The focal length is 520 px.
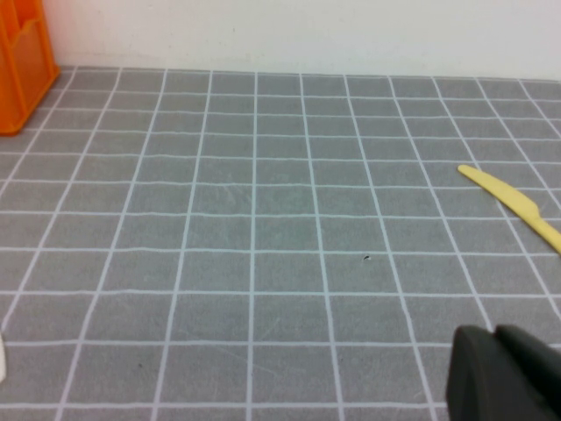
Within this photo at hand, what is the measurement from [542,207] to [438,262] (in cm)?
11.6

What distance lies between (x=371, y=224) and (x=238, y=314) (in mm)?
129

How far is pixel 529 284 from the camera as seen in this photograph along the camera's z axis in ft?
1.16

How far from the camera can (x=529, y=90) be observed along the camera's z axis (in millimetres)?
565

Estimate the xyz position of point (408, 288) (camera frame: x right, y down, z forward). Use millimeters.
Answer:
(87, 42, 346)

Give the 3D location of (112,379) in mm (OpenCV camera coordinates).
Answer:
(-89, 84, 289)

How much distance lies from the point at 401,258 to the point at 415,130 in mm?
178

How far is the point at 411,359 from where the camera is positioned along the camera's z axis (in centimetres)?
30.5

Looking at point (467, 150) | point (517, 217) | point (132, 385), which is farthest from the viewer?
point (467, 150)

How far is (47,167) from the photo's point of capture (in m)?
0.43

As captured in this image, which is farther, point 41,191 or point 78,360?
point 41,191

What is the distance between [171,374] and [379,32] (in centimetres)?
42.1

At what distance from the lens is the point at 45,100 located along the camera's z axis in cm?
51.7

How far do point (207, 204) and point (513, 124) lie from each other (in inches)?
12.25

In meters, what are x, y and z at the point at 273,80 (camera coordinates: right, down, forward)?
(-0.003, -0.156, 0.569)

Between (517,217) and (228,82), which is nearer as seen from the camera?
(517,217)

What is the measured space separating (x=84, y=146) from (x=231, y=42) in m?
0.20

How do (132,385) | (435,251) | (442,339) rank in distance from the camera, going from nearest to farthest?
(132,385) → (442,339) → (435,251)

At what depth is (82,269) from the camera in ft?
1.15

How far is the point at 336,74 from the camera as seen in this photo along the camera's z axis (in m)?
0.58

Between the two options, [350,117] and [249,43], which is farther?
[249,43]

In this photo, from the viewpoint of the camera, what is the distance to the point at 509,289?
34.8cm

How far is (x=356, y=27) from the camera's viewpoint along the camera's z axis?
1.809 ft
